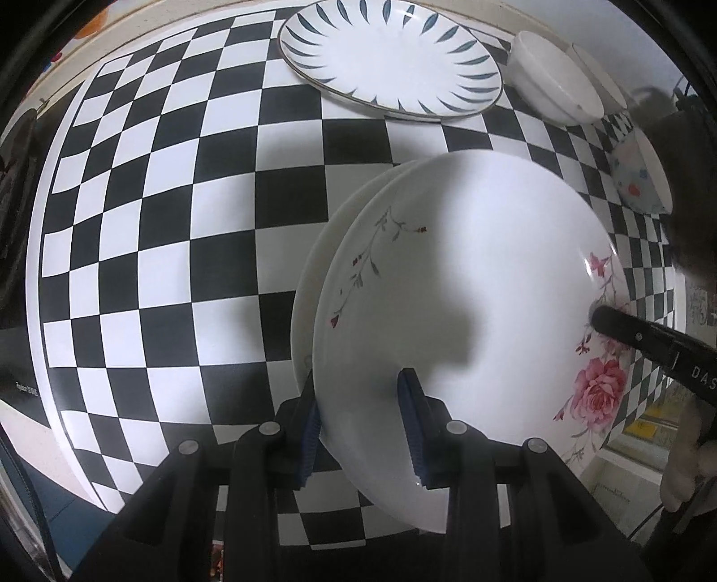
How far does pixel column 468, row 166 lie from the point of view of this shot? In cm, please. Around 11.8 cm.
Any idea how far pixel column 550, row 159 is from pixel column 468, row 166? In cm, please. Around 15.5 cm.
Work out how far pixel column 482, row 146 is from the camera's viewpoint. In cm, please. Around 17.1 cm.
